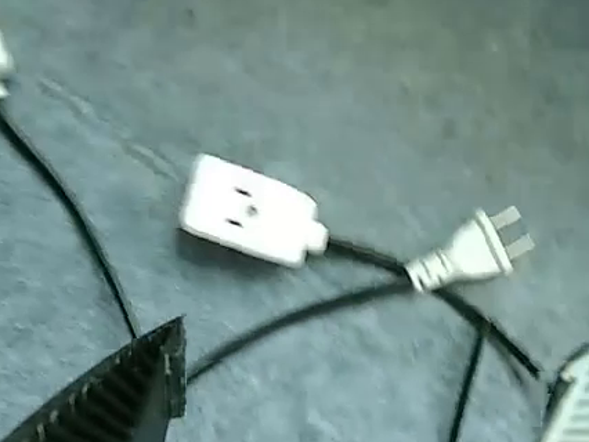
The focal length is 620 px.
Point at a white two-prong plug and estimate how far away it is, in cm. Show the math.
Location: (476, 253)
Edges: (455, 233), (488, 278)
Size in pixels = sqrt((488 - 455)^2 + (278 - 233)^2) = 56 px
Real size: about 2.3 cm
Distance from the camera = focal length * real size / size in pixels = 620 * 2.3 / 56 = 25.5 cm
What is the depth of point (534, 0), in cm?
26.2
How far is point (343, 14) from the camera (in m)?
0.262
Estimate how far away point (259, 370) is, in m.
0.259
